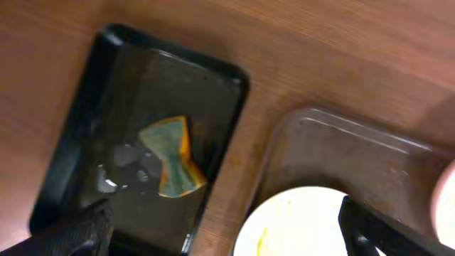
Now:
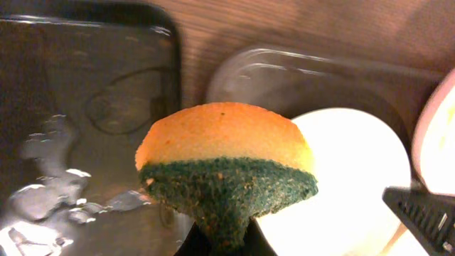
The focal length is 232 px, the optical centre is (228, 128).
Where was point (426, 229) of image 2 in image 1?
out of view
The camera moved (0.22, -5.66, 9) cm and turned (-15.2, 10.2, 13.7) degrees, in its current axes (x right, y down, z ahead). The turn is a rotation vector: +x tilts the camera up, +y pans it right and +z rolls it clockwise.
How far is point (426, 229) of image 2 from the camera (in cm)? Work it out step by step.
Match in image 1: out of view, so can't triangulate
Estimated depth ≈ 21.4 cm
